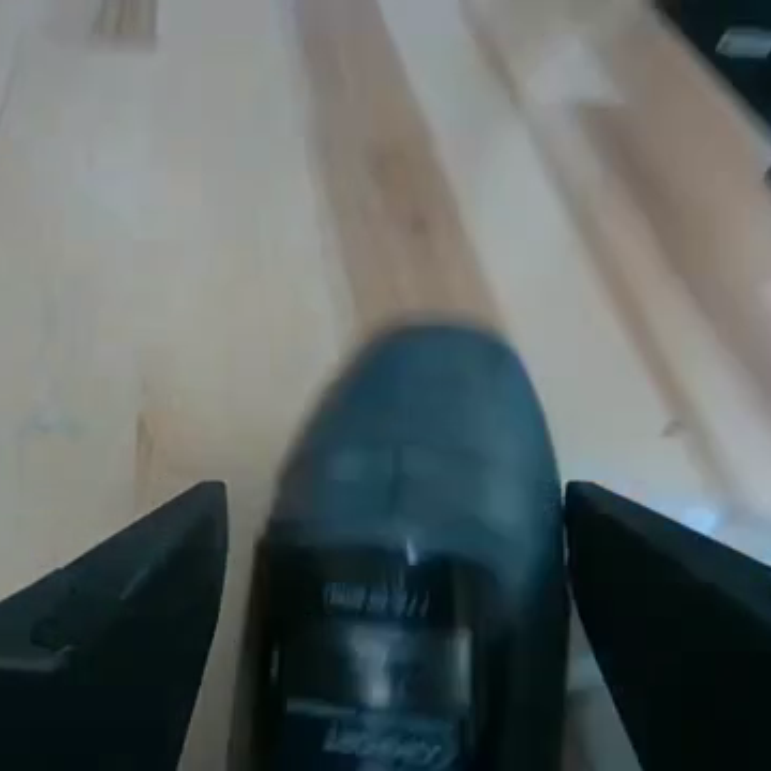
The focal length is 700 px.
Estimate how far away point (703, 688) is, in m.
0.07
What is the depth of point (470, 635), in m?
0.09
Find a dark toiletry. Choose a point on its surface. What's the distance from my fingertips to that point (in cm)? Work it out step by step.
Where the fingertips would meet: pixel (407, 514), depth ≈ 11.0 cm
Dark toiletry: pixel (414, 482), depth ≈ 9.4 cm
Forward = object depth - fingertip depth = 9.4 - 11.0 = -1.6 cm
Right of the fingertips ≈ -0.1 cm
Down from the fingertips ≈ -0.7 cm
Total distance = √(forward² + right² + down²) = √((-1.6)² + (-0.1)² + (-0.7)²) = 1.7 cm
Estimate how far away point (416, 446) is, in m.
0.10
